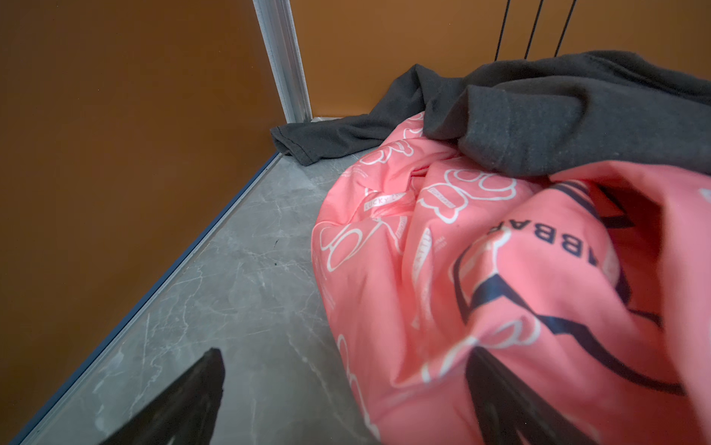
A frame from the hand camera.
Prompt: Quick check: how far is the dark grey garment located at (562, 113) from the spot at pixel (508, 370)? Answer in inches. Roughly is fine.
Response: 5 in

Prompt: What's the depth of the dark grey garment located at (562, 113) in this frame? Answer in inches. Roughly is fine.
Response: 5 in

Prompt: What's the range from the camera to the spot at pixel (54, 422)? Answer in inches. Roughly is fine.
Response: 7 in

